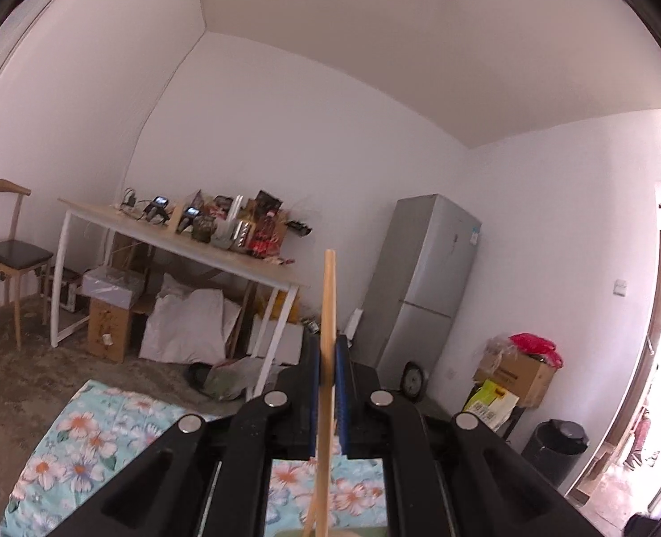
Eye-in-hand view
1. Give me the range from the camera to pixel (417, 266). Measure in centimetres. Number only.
193.3
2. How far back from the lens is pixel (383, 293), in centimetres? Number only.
220.8
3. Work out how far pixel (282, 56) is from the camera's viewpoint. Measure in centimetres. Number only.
207.5
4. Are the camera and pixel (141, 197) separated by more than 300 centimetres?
No.
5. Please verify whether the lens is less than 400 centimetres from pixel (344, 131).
Yes.
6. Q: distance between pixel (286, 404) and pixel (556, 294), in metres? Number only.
1.988
